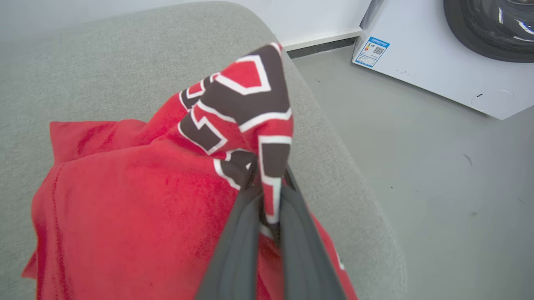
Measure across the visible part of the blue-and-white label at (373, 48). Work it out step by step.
Physical size ≈ 9.2 cm
Edge pixels: (362, 64), (380, 40)
Apparent size = √((380 − 362)² + (64 − 40)²) = 30 px
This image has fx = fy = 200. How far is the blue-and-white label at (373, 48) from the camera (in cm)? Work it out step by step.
Depth = focal length × physical size ÷ apparent size = 200 × 9.2 ÷ 30 = 61.3 cm
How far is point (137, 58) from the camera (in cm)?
23.7
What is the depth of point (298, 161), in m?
0.204
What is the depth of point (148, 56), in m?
0.241
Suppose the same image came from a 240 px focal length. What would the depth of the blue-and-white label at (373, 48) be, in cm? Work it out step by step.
Depth = focal length × physical size ÷ apparent size = 240 × 9.2 ÷ 30 = 73.6 cm
